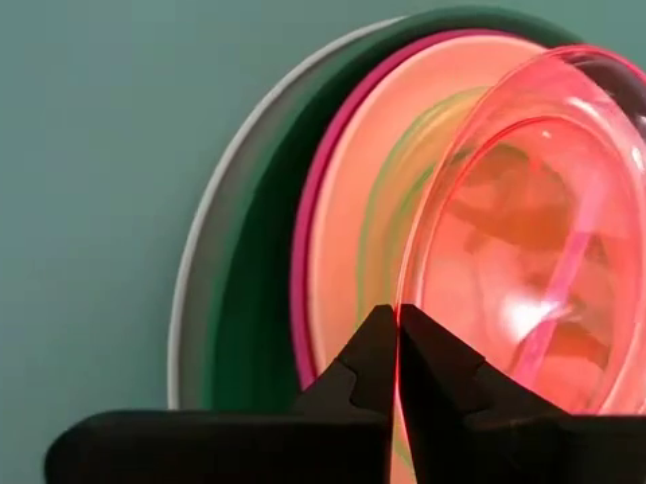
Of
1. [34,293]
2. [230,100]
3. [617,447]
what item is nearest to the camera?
[617,447]

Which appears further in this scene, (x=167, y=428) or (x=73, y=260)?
(x=73, y=260)

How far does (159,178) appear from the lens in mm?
130

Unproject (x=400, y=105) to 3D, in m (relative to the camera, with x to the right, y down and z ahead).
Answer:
(0.024, -0.042, 0.132)

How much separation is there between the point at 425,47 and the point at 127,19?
0.299 feet

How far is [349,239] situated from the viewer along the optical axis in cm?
12.3

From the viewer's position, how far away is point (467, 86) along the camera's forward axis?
0.466ft

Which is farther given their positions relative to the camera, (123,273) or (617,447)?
(123,273)

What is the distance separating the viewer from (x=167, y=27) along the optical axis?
0.139 meters

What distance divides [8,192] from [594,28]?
0.290 m

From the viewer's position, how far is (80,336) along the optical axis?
11.5cm

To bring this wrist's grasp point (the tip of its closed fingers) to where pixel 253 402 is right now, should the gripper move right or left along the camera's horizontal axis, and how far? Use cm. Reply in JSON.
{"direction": "left", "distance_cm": 3.6}

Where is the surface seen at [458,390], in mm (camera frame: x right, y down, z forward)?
(20, 22, 62)

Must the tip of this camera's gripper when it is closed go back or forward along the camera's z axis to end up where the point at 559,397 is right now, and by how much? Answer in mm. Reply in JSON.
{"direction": "forward", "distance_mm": 40}

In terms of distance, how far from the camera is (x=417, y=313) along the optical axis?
0.096 m

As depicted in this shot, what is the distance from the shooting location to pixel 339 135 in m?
0.124

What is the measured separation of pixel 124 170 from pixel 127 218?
14mm

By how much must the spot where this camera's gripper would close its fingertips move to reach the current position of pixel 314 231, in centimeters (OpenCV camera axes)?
(-1.9, -2.3, 1.0)

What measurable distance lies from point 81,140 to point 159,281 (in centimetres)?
4.4

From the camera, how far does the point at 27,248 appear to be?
11.3 cm

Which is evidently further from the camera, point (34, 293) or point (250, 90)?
point (250, 90)

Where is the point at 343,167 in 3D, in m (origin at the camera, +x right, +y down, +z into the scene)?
(0.006, -0.021, 0.123)

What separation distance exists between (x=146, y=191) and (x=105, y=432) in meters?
0.102

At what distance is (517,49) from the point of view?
14.8cm

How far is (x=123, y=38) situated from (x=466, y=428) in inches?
5.45

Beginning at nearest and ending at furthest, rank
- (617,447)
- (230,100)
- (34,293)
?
(617,447) < (34,293) < (230,100)

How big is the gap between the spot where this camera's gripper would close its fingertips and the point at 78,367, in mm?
80
